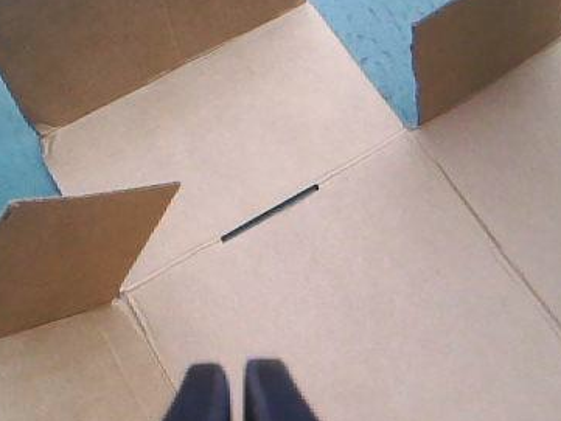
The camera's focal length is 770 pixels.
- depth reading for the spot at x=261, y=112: 16.5in.
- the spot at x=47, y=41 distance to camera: 14.2in.
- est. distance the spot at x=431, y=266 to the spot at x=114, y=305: 6.3in.
